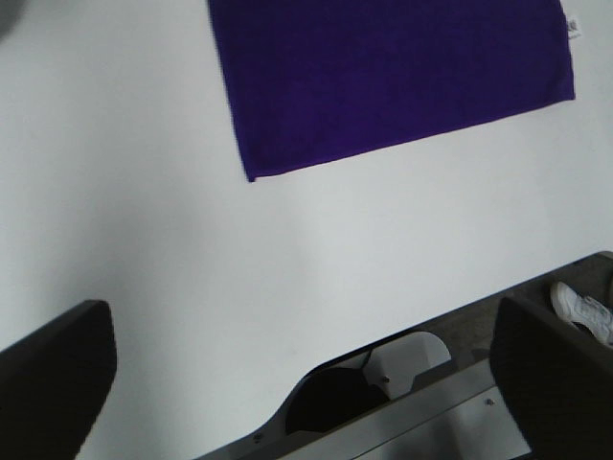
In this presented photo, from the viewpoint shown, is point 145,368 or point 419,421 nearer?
point 145,368

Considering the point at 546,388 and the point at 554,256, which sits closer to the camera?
the point at 546,388

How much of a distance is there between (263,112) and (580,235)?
0.292 meters

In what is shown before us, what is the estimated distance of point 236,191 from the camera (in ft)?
1.000

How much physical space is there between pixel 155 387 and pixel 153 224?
9.5cm

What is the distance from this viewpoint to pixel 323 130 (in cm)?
33.0

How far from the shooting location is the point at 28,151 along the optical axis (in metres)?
0.268

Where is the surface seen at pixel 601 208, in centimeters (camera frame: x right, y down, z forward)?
(26.0, -0.1, 41.9)

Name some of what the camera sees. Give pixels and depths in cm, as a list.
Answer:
- towel (393,78): 35.3 cm

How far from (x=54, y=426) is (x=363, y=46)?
31.4cm

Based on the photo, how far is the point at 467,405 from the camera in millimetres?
535

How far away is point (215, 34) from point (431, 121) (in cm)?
17.1

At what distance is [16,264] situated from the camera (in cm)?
25.9

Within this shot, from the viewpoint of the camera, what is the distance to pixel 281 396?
12.02 inches

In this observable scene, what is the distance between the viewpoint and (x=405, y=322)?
1.116 feet

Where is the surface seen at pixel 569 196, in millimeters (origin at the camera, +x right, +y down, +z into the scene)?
(225, -10, 406)

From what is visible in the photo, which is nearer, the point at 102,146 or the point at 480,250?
the point at 102,146

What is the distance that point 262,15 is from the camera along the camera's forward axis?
12.76 inches
